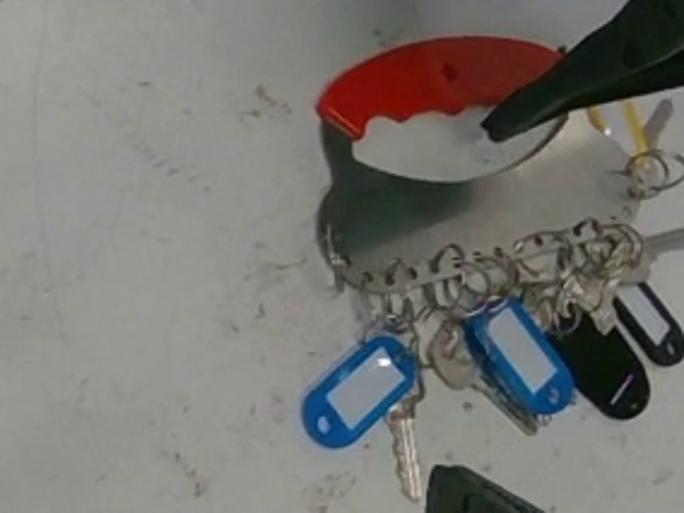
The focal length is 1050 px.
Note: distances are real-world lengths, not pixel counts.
Input: Any idea how far the point at 25,384 is from the point at 104,59? Tell me briefly.
Output: Looks like 0.11 m.
Input: What distance separates the point at 677,261 from the camera? Tell me briefly.
Output: Roughly 0.46 m.
Input: Tell me how far into the scene the point at 162,184 sits, measured from the camera. Tell me briefly.
Output: It's 0.34 m away.
Input: What's the distance to the point at 405,444 from the camera position? Tell me briefly.
Output: Maybe 0.36 m.
Input: For the log: distance between the point at 162,184 and the point at 677,261? Tell me briefly.
Output: ~0.23 m
Input: closest to cam between the point at 25,384 and the point at 217,193? Tell me briefly.
Output: The point at 25,384 is nearer the lens.
Input: How far does the point at 364,384 lie from the point of view of this shot? Tell me briefly.
Output: Depth: 0.36 m.
